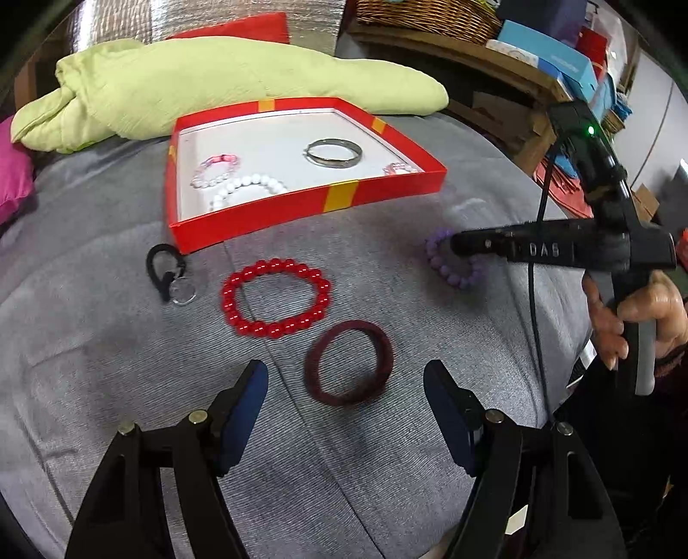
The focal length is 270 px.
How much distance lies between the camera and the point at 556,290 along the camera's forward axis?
8.77 inches

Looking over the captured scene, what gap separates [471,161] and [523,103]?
57.2 centimetres

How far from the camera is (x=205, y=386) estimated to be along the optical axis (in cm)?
12.1

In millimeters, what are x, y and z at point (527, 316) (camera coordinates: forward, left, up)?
(191, -162, -19)

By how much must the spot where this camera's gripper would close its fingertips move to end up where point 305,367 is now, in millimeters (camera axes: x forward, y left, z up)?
(8, 21, -4)

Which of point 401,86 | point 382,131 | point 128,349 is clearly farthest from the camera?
point 401,86

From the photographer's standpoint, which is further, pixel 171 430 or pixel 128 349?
pixel 128 349

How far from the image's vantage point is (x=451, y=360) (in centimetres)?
15.6

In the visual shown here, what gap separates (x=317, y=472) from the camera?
11.0cm

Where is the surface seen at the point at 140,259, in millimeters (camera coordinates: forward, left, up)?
(159, 158, 27)

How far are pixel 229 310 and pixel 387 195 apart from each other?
0.560 ft

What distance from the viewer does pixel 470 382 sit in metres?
0.150

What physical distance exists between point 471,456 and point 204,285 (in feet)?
0.557

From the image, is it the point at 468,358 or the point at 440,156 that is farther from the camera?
the point at 440,156

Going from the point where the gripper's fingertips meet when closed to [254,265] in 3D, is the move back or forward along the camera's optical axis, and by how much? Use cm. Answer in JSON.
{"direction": "forward", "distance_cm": 3.1}

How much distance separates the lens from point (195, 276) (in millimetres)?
159

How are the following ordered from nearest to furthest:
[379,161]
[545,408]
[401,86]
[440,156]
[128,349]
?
[128,349]
[545,408]
[379,161]
[440,156]
[401,86]

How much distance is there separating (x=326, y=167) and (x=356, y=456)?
0.252m

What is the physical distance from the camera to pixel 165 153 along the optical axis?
0.839ft

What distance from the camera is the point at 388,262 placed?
0.622 ft

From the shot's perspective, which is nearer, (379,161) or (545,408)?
(545,408)

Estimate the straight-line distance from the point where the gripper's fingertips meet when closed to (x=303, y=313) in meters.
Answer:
0.039

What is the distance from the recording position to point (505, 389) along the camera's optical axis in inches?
5.97

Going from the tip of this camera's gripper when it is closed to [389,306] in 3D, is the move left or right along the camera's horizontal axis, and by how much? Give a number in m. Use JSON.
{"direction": "right", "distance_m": 0.030}

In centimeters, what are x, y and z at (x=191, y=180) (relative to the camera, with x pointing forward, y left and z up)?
(21.4, 15.2, 11.5)

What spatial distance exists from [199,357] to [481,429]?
139 mm

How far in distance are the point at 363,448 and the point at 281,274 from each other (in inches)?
4.60
